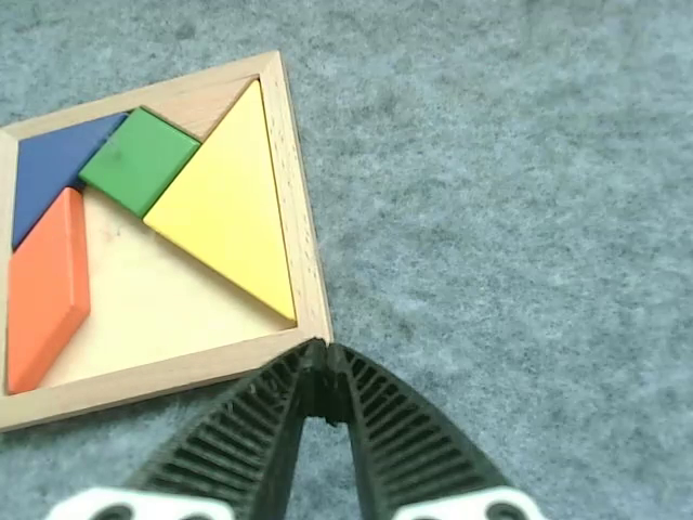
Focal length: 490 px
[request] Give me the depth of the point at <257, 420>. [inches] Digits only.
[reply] 3.7
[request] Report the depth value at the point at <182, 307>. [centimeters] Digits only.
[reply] 16.6
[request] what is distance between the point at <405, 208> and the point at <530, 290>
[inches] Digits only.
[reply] 1.9
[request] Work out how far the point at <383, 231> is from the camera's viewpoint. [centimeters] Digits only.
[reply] 16.7
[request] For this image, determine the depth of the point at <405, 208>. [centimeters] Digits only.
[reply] 16.8
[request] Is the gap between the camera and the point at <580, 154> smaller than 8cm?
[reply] No.
